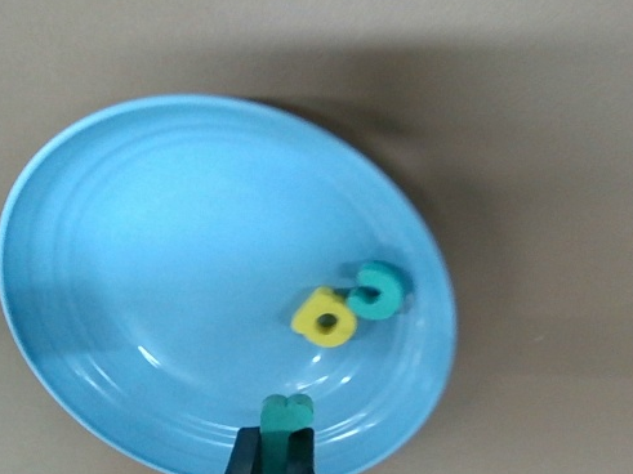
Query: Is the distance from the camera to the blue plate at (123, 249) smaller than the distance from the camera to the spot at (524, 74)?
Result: No
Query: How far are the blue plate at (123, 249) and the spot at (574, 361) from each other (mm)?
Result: Roughly 211 mm
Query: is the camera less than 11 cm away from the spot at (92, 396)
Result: No
